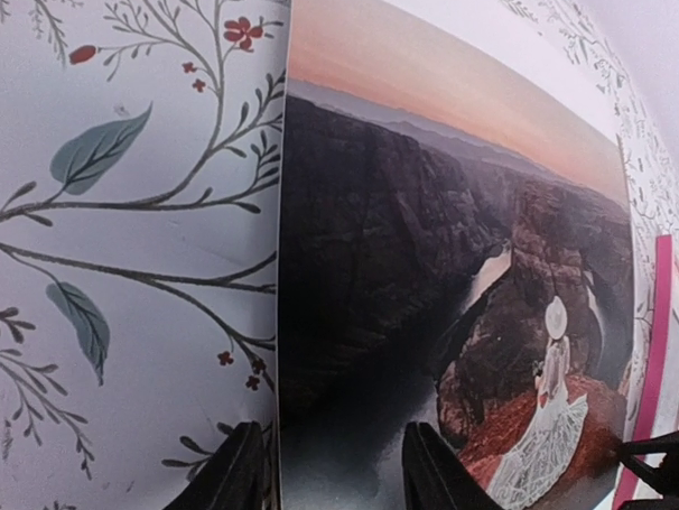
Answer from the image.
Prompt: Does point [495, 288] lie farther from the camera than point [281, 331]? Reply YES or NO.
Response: YES

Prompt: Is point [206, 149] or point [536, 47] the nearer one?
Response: Point [206, 149]

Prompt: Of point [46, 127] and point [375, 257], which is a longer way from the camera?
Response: Point [375, 257]

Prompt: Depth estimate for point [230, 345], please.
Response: Around 9.9 cm

